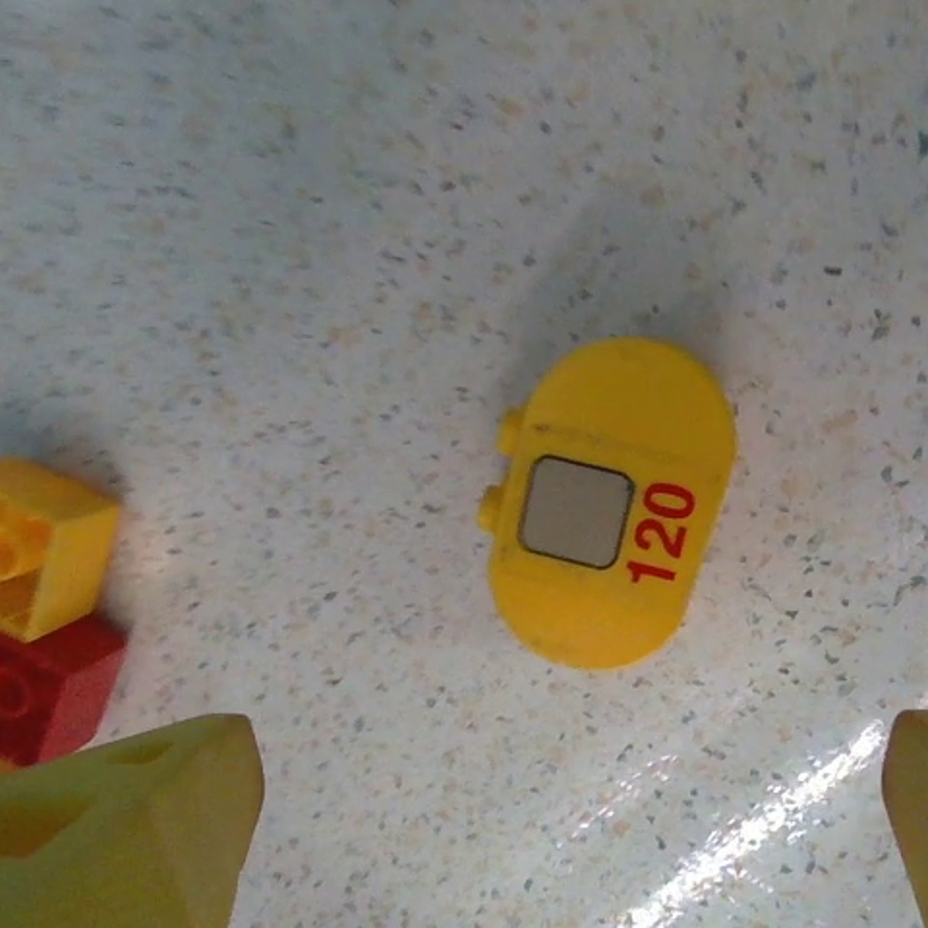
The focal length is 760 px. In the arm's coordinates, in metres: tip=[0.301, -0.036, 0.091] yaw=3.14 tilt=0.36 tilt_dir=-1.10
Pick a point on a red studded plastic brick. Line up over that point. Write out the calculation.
Red studded plastic brick: at (26, 700)
Where the gripper would land: (614, 620)
Gap right in the image ≈ -0.143 m
Gap up in the image ≈ -0.030 m
Image right, in the arm's axes = (cos(yaw), sin(yaw)) = (cos(3.14), sin(3.14)) = (-1.000, 0.002)
Image up, in the arm's axes = (-sin(yaw), cos(yaw)) = (-0.002, -1.000)
Move = gap right × image right + gap up × image up = -0.143 × (-1.000, 0.002) + (-0.030) × (-0.002, -1.000) = (0.143, 0.030) m
Goal = tip + move = (0.301, -0.036) + (0.143, 0.030) = (0.444, -0.006) m
Distance to move = √(0.143² + 0.030²) = 0.146 m
Lined up before the move (within 0.02 m)? 0.146 ≥ 0.02, so no
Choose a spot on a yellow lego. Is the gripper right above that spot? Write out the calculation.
Yellow lego: at (26, 532)
Where the gripper would land: (614, 620)
Gap right in the image ≈ -0.138 m
Gap up in the image ≈ 0.011 m
Image right, in the arm's axes = (cos(yaw), sin(yaw)) = (cos(3.14), sin(3.14)) = (-1.000, 0.002)
Image up, in the arm's axes = (-sin(yaw), cos(yaw)) = (-0.002, -1.000)
Move = gap right × image right + gap up × image up = -0.138 × (-1.000, 0.002) + 0.011 × (-0.002, -1.000) = (0.138, -0.011) m
Goal = tip + move = (0.301, -0.036) + (0.138, -0.011) = (0.439, -0.047) m
Distance to move = √(0.138² + (-0.011)²) = 0.138 m
Lined up (within 0.02 m)? 0.138 ≥ 0.02, so no
